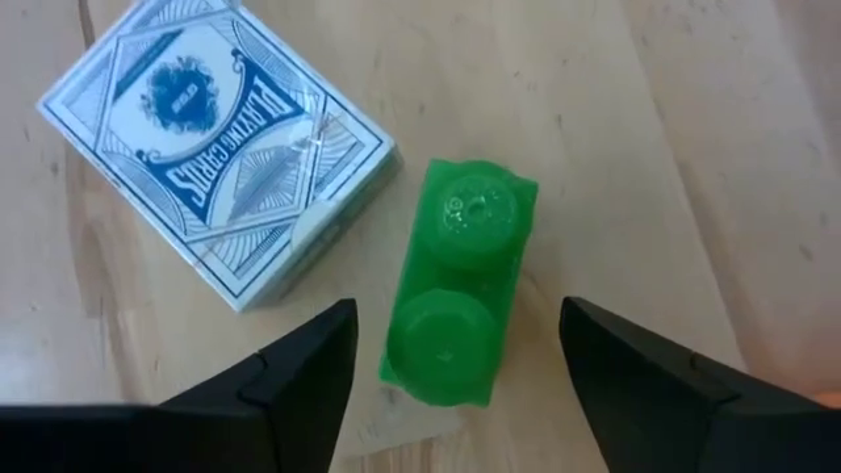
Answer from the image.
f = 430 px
The true width of the brick is 1.1 in.
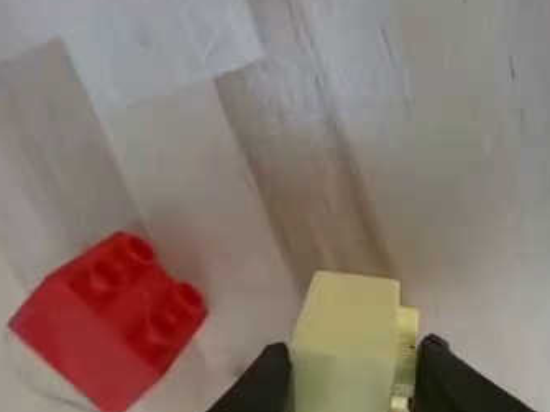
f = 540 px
The true width of the red brick at pixel column 107, row 324 is 1.2 in.
